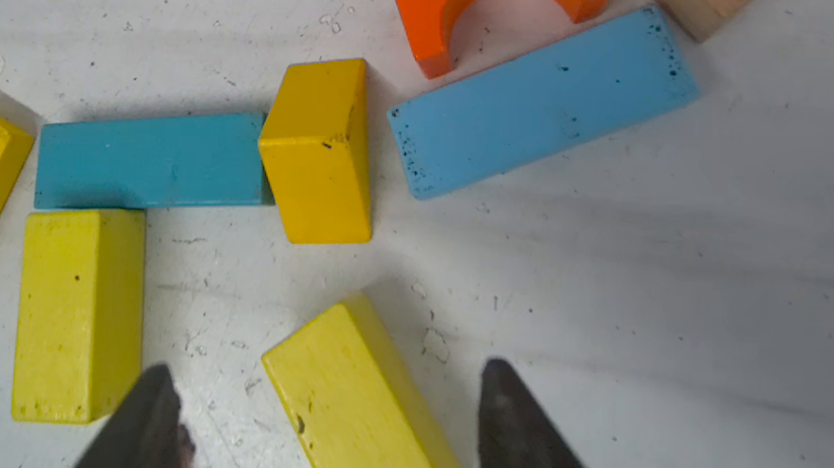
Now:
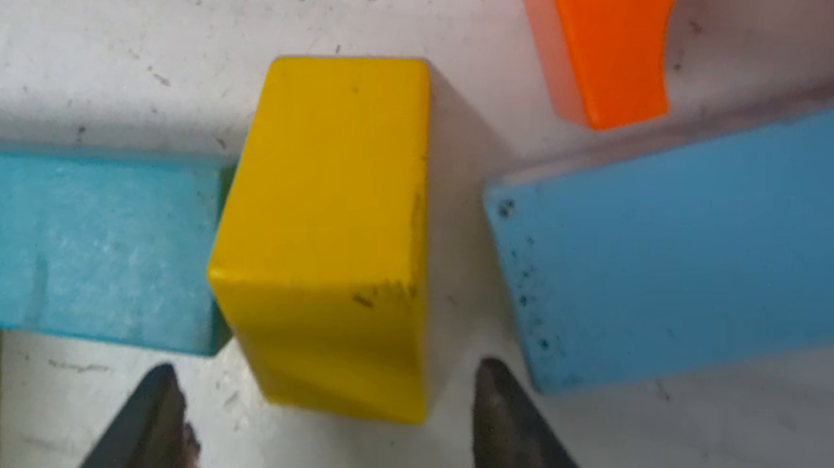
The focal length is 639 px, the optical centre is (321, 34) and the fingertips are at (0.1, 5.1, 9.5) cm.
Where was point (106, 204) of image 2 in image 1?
[207, 136]
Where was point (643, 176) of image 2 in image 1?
[450, 89]
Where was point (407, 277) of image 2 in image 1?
[345, 131]
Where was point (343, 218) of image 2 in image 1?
[318, 117]
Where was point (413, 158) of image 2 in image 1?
[353, 91]
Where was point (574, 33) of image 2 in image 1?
[405, 23]
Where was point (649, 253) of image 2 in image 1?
[456, 124]
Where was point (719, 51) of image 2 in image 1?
[498, 40]
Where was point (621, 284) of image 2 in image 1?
[446, 139]
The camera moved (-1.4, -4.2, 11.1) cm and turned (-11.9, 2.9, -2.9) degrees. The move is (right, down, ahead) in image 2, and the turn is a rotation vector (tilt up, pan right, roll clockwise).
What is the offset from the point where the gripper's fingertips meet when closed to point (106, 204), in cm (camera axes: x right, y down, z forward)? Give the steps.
Same point in image 1: (207, 136)
Lens distortion: small
Without the rotation = (207, 136) rotated by (11.9, -2.9, 2.9) degrees = (173, -4)
Shift in y = -4 - 204 = -208 px
Pixels from centre = -4 - 34 = -38 px
Depth = (focal length * move down - pixels from centre * move ahead) / shift = (639 * (-4.2) - (-38) * 11.1) / (-208) = (-2683.8 - (-421.8)) / (-208) = -2262 / (-208) = 10.9 cm
Right of the camera: about -3.7 cm
Down from the camera: about 2.7 cm
From the fingertips = (right, down, depth) - fingertips = (-3.7, 2.7, 10.9) - (0.1, 5.1, 9.5) = (-3.8, -2.4, 1.4) cm
Between the fingers? no
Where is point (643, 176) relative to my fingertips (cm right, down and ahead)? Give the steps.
Same point in image 1: (450, 89)
Lens distortion: small
Without the rotation = (450, 89) rotated by (11.9, -2.9, 2.9) degrees = (417, -38)
Shift in x = 417 - 643 = -226 px
Pixels from centre = 417 - 321 = 96 px
Depth = (focal length * move right - pixels from centre * move ahead) / shift = (639 * (-1.4) - 96 * 11.1) / (-226) = (-894.6 - 1065.6) / (-226) = -1960.2 / (-226) = 8.7 cm
Right of the camera = (x - centre x) * depth / focal length = (643 - 321) * 8.7 / 639 = 4.4 cm
Down from the camera = (y - centre y) * depth / focal length = (176 - 34) * 8.7 / 639 = 1.9 cm
From the fingertips = (right, down, depth) - fingertips = (4.4, 1.9, 8.7) - (0.1, 5.1, 9.5) = (4.3, -3.2, -0.8) cm
Between the fingers? no
